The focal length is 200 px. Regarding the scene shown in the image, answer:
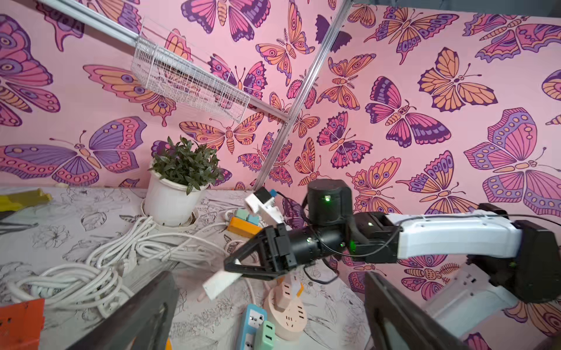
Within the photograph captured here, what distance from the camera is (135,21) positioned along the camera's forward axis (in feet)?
1.544

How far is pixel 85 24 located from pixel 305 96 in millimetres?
773

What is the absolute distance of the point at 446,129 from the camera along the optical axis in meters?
0.615

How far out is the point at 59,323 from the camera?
293mm

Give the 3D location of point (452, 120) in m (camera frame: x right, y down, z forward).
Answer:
(0.562, -0.149, 0.609)

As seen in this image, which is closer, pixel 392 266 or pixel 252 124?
pixel 392 266

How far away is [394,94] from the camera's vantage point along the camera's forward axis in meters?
0.718

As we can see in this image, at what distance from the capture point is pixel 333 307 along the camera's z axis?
58.6cm

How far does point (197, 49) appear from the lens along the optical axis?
23.28 inches

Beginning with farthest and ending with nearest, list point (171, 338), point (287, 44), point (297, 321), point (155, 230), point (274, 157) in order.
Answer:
point (274, 157), point (287, 44), point (155, 230), point (297, 321), point (171, 338)

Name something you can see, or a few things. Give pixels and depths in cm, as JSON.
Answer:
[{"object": "blue strip", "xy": [252, 330], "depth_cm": 38.8}, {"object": "white plug", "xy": [219, 281], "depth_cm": 29.4}]

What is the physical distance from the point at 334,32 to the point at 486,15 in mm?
492

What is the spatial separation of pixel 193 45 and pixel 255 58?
0.776 ft

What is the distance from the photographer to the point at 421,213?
0.641m

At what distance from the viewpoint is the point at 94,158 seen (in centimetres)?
55.0

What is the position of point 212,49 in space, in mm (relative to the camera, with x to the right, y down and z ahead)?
(-185, -359, 619)

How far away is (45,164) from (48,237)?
0.696 ft

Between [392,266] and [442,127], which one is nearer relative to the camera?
[442,127]
